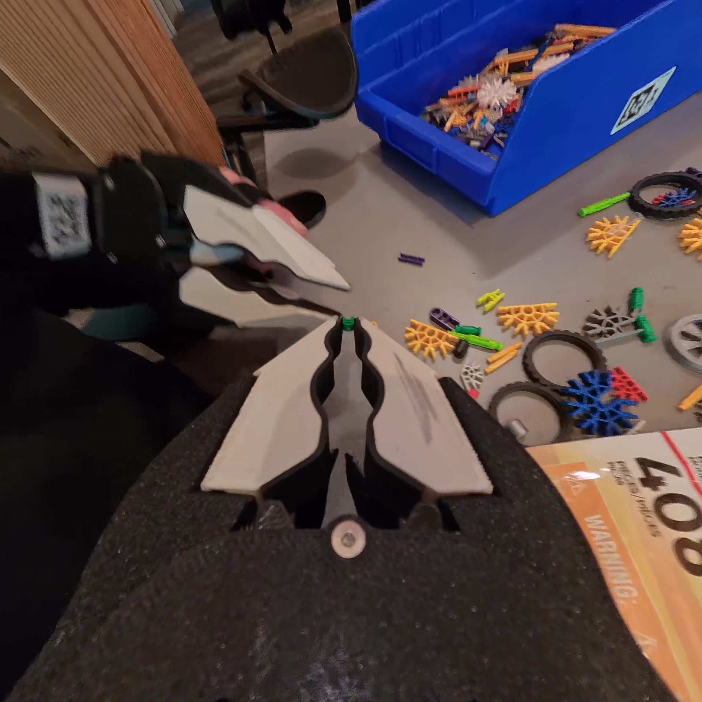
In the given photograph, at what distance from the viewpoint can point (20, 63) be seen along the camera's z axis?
15.02 inches

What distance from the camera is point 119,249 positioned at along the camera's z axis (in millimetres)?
179

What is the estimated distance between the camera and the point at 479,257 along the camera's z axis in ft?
0.796

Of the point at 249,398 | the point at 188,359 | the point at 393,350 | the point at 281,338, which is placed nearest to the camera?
the point at 249,398

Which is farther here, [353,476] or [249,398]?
[353,476]

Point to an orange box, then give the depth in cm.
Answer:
(626, 551), 13.5 cm

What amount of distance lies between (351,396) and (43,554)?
0.562 feet

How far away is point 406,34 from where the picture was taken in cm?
28.8

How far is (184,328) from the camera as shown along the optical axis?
40.2 cm

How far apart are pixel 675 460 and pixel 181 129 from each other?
68.5cm

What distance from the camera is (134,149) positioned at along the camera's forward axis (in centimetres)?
48.4

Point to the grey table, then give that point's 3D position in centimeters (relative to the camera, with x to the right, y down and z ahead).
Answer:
(380, 227), at (2.8, -11.9, 28.5)

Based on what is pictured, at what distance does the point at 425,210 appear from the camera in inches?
11.06

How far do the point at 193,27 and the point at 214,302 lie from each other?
5626 millimetres

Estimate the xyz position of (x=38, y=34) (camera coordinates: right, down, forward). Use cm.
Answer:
(-38.6, -39.2, 36.4)

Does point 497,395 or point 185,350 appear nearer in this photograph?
point 497,395

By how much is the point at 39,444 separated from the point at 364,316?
21.2 centimetres

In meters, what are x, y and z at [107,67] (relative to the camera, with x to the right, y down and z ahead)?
(-0.331, -0.384, 0.400)

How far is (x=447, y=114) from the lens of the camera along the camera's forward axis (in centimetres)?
32.5

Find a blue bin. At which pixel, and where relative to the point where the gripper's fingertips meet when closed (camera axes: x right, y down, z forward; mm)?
(437, 152), offset (70, -149, 90)
